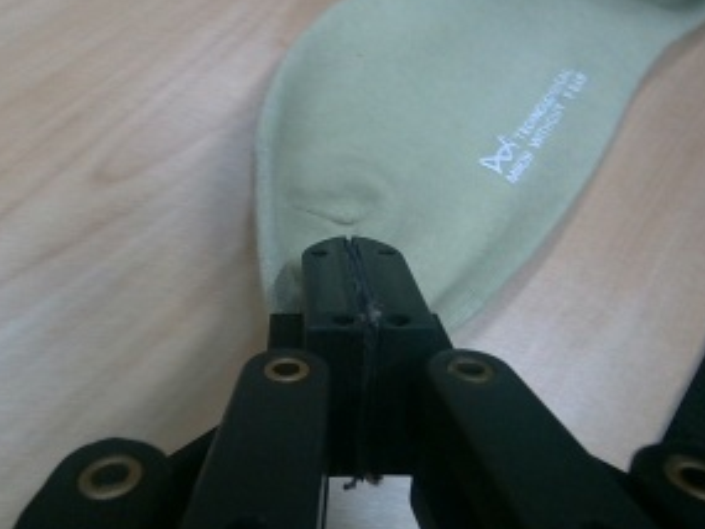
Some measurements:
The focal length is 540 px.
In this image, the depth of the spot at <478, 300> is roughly 0.11 m.
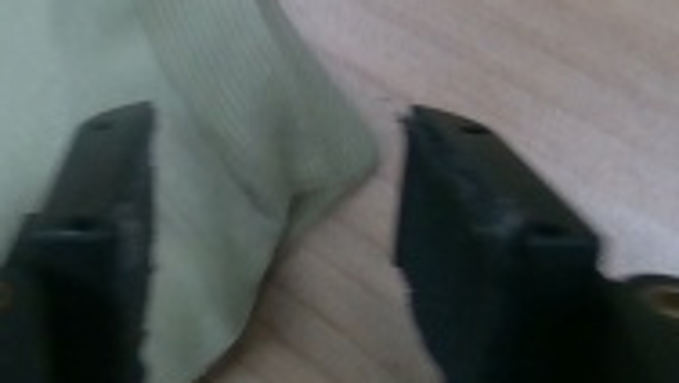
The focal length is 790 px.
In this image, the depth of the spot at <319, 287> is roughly 0.14 m.
